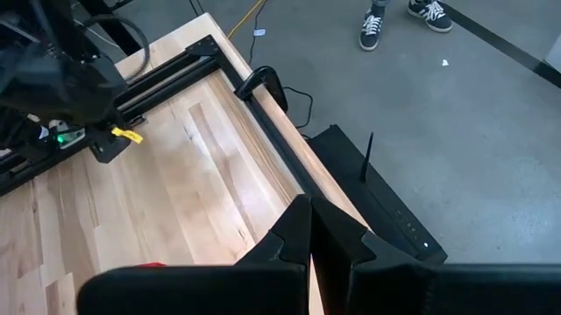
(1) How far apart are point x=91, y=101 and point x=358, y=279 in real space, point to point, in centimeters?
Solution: 38.0
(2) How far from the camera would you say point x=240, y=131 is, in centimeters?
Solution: 48.0
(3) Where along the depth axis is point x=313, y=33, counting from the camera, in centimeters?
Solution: 176.4
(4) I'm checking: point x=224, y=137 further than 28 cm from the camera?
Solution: yes
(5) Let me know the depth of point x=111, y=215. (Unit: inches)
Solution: 18.1
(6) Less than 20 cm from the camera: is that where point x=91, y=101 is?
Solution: no
